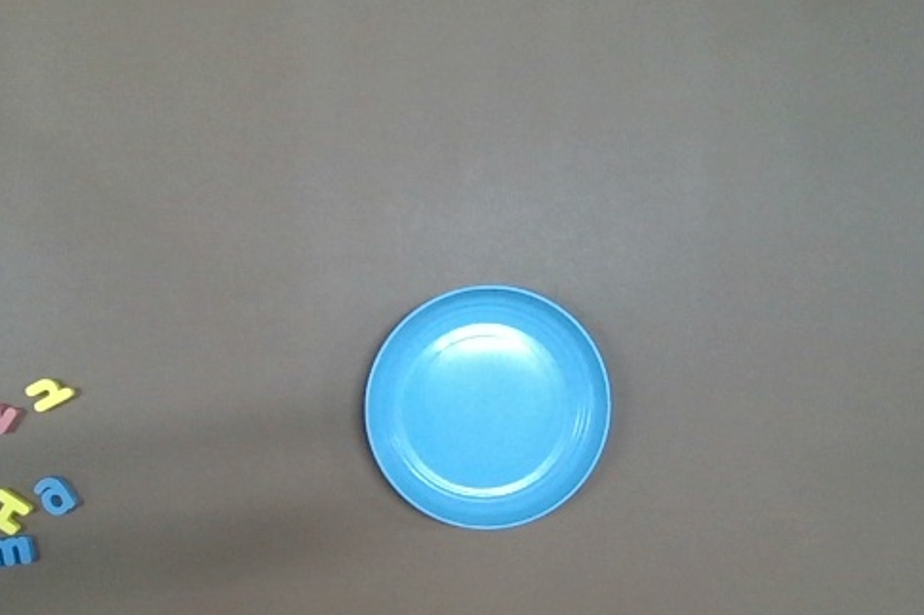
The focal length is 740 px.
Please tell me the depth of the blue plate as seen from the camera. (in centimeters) approx. 60.9 centimetres
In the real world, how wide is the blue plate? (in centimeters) approx. 19.6 centimetres
